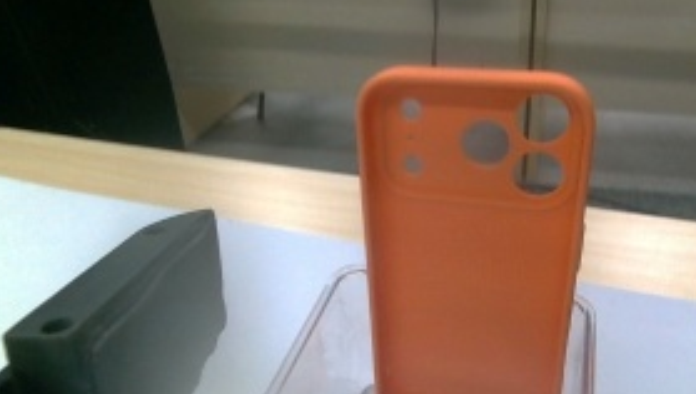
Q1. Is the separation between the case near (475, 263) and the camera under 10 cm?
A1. No

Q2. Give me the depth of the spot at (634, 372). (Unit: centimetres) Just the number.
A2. 24.0

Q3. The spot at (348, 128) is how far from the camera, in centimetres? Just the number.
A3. 200.1

